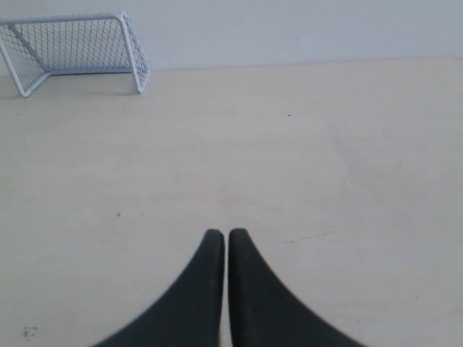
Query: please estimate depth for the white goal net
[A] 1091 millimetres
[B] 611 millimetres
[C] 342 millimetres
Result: B
